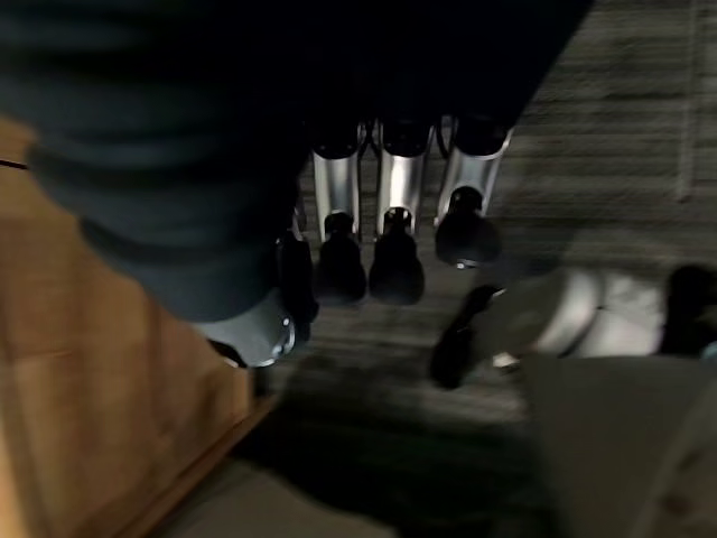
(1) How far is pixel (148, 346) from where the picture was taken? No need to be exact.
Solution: The estimated depth of pixel (148, 346) from the camera is 45 centimetres.
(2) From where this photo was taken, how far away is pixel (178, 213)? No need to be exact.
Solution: Measured from the camera, pixel (178, 213) is 6 centimetres away.
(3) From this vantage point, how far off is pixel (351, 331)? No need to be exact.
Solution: Pixel (351, 331) has a depth from the camera of 73 centimetres.
